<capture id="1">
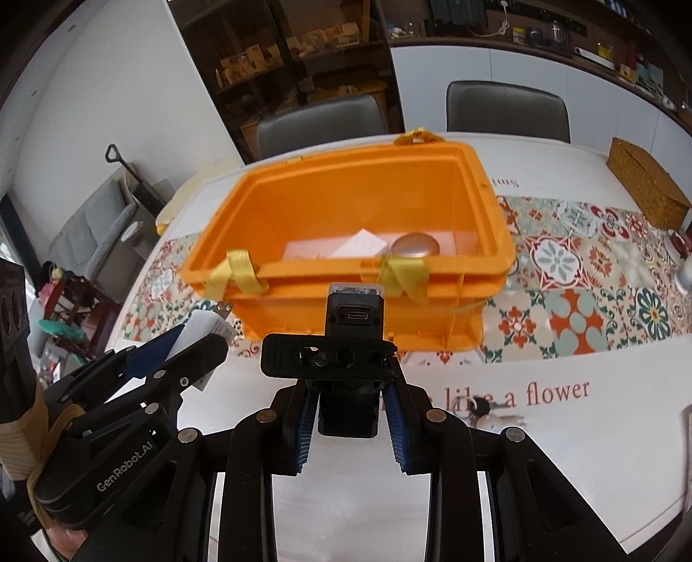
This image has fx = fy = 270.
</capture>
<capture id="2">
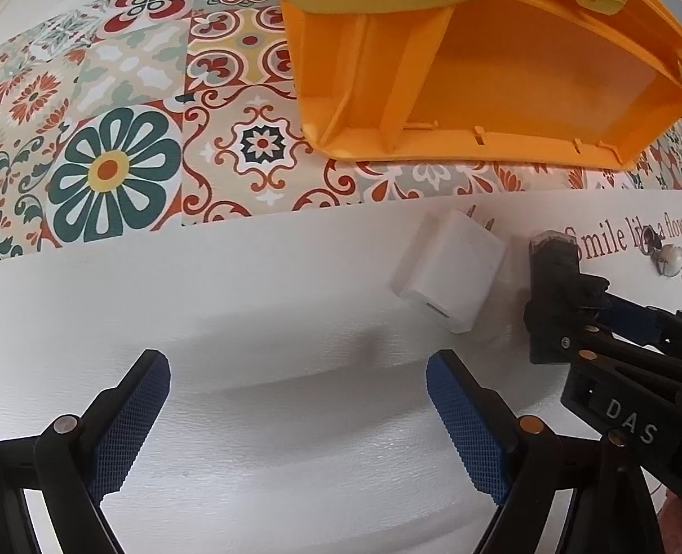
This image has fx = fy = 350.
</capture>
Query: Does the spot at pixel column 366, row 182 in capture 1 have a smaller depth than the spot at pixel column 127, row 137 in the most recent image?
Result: no
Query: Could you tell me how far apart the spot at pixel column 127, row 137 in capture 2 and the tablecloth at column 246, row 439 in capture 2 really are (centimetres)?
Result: 18.2 centimeters
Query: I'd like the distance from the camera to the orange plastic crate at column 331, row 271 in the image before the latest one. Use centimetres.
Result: 18.3 centimeters
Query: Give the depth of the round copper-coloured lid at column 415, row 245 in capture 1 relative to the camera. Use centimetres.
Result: 31.9 centimeters
